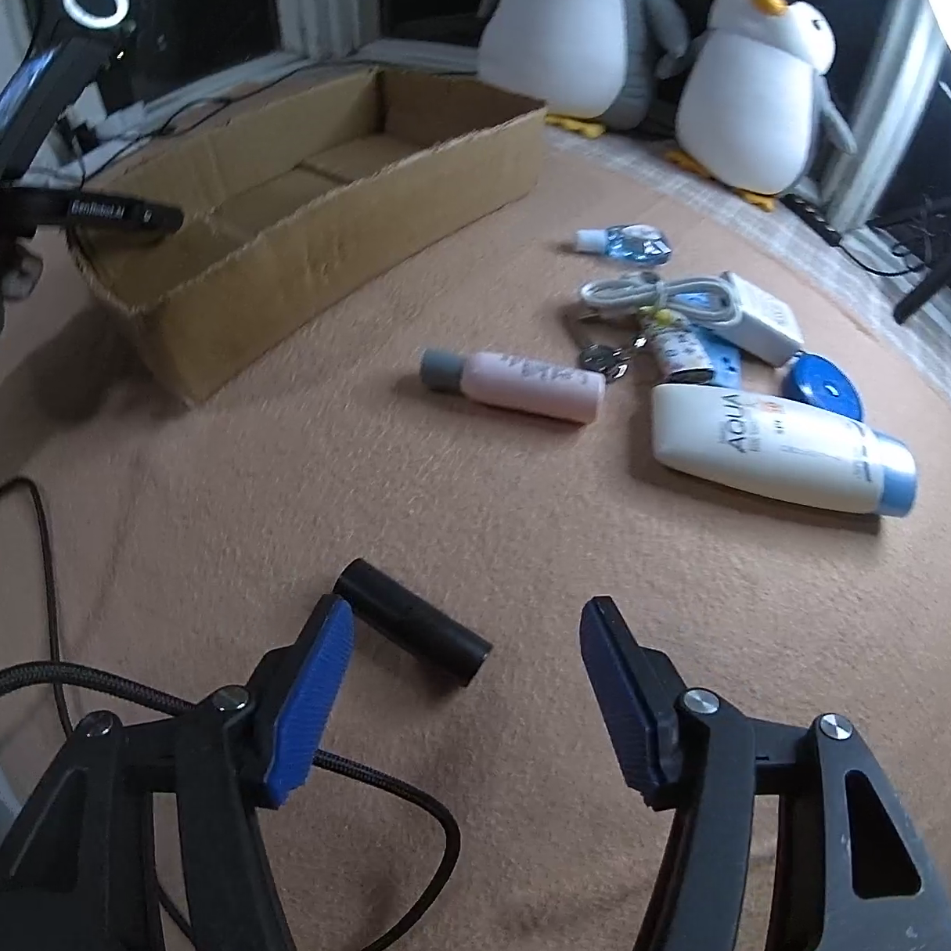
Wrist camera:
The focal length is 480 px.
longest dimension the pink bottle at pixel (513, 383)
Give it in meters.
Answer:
roughly 0.072 metres
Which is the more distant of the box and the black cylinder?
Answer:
the box
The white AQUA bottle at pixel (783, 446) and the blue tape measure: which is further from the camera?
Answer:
the blue tape measure
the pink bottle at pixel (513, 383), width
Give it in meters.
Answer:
roughly 0.021 metres
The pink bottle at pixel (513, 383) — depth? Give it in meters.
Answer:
roughly 0.180 metres
